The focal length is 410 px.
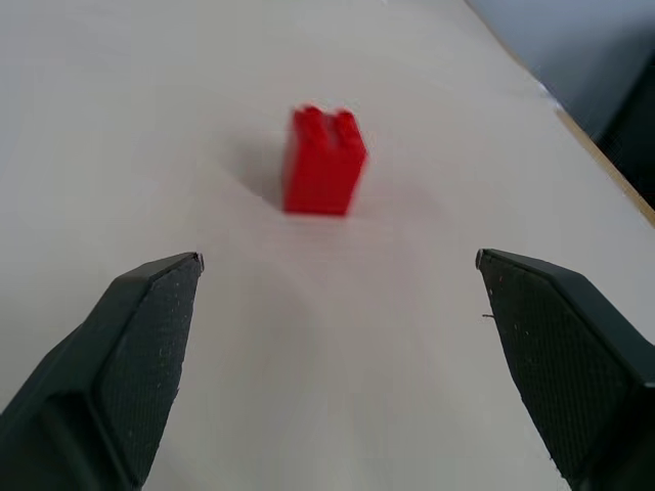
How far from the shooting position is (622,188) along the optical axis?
0.317 m

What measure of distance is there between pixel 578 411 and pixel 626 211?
0.292 metres

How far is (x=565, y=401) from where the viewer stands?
0.224ft

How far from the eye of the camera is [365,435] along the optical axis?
0.425ft

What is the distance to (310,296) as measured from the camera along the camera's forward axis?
0.167 meters

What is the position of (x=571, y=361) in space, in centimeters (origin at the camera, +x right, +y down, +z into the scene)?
(4.2, 2.0, 6.7)

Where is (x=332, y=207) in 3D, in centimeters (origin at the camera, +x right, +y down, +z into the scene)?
(0.5, -1.9, 20.4)

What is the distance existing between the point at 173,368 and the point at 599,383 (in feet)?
0.250

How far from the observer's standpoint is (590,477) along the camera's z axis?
6.4cm

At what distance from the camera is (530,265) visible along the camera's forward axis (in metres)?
0.081

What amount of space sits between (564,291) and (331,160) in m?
0.127

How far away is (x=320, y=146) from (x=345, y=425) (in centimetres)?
11.2

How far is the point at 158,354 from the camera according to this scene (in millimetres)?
75

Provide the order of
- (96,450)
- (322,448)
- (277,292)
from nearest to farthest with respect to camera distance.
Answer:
(96,450), (322,448), (277,292)

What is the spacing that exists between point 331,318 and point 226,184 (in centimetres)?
9.7

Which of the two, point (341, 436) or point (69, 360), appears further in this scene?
point (341, 436)

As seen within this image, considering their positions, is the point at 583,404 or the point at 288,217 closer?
the point at 583,404

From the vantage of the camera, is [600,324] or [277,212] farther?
[277,212]

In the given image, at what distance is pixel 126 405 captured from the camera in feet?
0.208

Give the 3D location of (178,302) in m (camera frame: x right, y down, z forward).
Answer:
(-0.031, 0.013, 0.087)

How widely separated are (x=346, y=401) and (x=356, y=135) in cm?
11.7

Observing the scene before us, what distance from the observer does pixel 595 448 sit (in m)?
0.063

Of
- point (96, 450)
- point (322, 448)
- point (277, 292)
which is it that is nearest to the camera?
point (96, 450)
